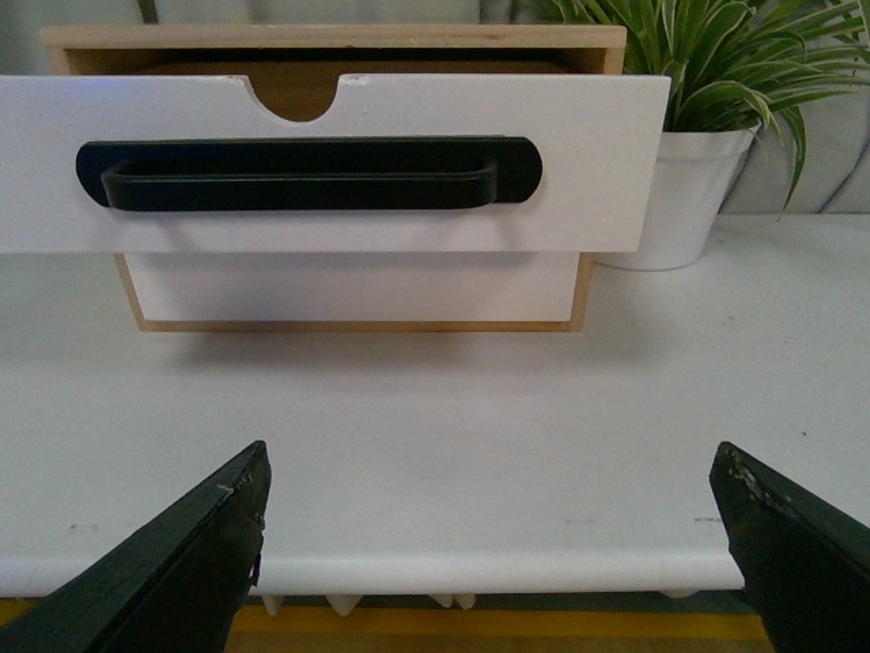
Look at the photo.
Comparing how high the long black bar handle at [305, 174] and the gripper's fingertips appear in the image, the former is higher.
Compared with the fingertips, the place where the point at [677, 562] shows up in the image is lower.
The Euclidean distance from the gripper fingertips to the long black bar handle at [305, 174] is 16.8 centimeters.
